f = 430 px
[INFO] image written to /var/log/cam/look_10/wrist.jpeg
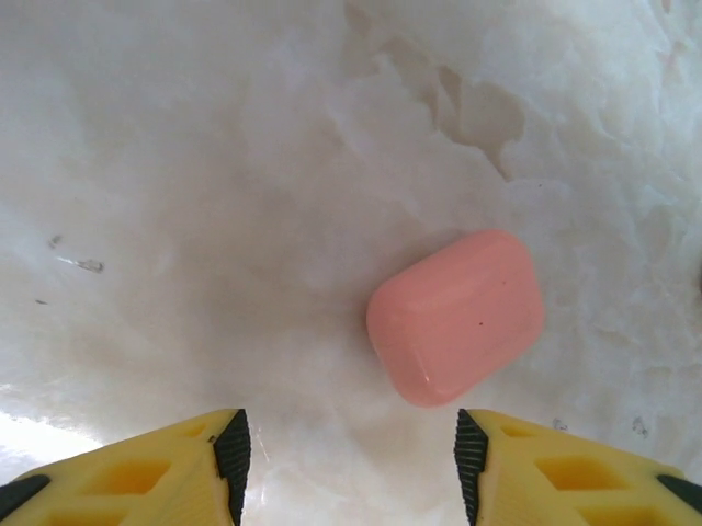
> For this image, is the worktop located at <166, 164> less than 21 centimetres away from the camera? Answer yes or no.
Yes.
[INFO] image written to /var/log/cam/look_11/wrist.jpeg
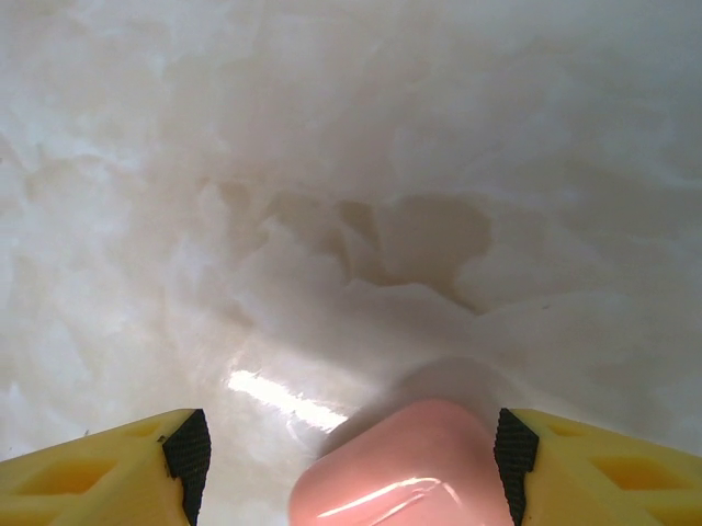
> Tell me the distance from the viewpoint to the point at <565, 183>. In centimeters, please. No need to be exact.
10 centimetres.
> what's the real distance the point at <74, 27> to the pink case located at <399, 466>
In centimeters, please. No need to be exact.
16 centimetres.
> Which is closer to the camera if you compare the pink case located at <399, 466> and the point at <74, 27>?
The pink case located at <399, 466>.
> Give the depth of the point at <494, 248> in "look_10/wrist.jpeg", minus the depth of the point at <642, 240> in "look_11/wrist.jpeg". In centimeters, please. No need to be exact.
4 centimetres.
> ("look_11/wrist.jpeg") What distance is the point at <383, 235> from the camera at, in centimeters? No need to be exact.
11 centimetres.
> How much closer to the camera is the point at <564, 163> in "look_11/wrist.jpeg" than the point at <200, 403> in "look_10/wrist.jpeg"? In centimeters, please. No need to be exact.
2 centimetres.
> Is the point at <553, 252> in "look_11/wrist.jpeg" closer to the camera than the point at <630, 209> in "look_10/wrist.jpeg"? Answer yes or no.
Yes.
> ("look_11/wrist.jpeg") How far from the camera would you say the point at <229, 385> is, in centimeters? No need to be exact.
13 centimetres.
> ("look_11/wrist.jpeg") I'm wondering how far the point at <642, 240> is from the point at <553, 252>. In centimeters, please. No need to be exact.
2 centimetres.
